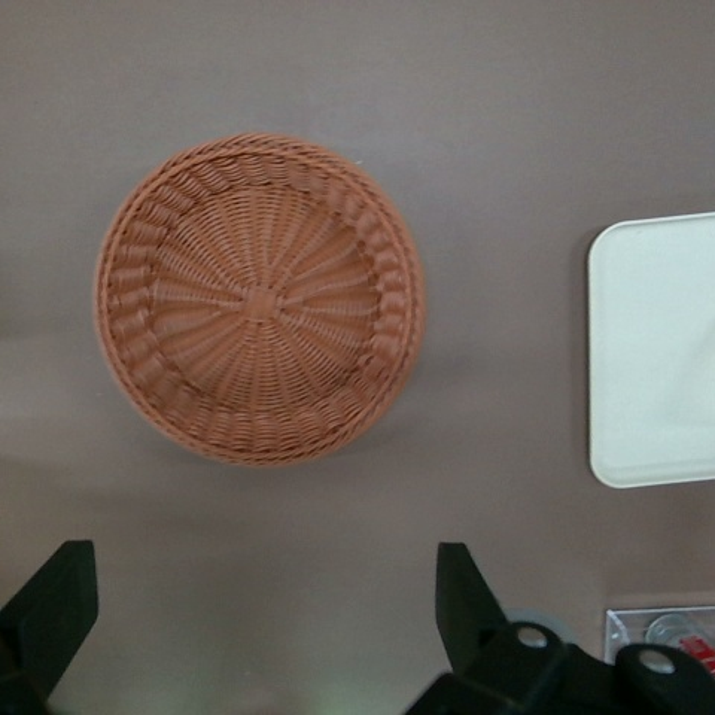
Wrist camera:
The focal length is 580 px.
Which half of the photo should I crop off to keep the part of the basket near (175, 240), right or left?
right

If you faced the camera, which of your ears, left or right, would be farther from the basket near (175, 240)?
left

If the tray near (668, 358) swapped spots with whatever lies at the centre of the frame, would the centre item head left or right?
right

